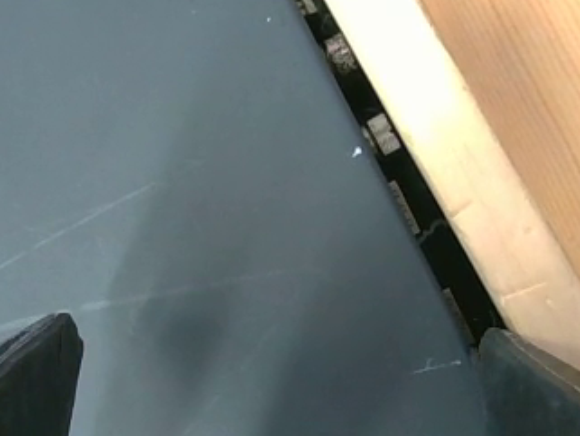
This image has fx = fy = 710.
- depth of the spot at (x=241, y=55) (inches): 6.5
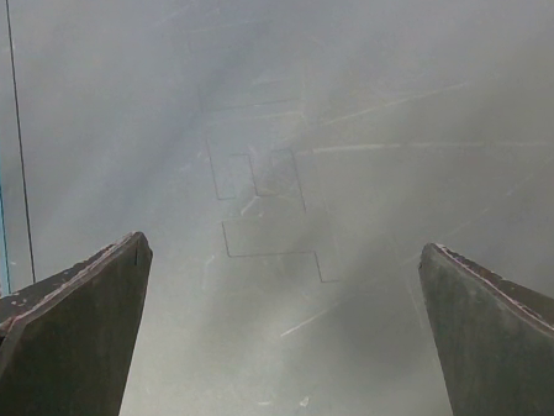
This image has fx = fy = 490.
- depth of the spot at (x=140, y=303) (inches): 5.6
